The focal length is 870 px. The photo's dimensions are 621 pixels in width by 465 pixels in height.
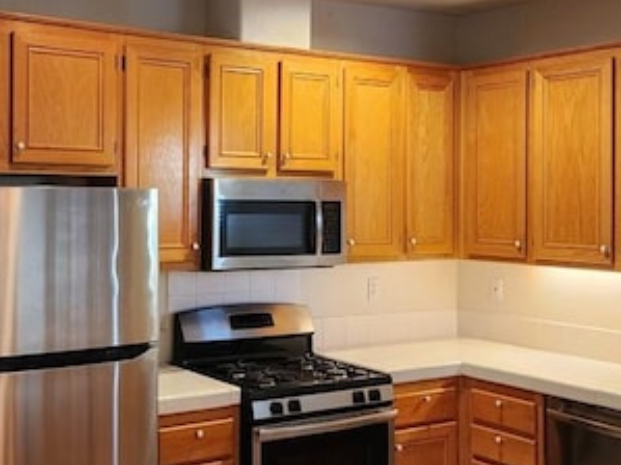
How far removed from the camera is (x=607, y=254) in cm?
363

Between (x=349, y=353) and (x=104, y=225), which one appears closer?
(x=104, y=225)

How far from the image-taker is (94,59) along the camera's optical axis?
3.06m

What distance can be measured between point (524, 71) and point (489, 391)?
138 cm

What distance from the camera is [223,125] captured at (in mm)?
3441

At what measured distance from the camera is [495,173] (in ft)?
13.3

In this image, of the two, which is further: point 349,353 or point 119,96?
point 349,353

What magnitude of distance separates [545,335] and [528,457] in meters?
0.75

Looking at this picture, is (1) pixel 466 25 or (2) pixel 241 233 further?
(1) pixel 466 25

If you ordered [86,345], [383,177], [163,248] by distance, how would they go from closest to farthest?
[86,345] < [163,248] < [383,177]

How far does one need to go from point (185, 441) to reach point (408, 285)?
173 cm

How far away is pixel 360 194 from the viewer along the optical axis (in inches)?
154

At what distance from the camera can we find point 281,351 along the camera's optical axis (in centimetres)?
391

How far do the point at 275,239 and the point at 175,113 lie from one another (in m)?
0.67

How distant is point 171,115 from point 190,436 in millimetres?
1193

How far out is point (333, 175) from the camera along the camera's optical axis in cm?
380

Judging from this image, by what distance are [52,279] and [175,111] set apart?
939 millimetres

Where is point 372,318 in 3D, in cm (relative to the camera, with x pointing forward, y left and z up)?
(433, -29, -41)

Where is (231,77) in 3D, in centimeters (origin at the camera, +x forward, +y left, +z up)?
(345, 32, 62)

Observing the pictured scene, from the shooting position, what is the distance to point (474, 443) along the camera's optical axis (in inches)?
152

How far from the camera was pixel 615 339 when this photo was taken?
3954 mm

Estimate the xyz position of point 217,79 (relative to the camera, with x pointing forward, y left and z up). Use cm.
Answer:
(341, 37, 61)

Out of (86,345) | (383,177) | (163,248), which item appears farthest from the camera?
(383,177)
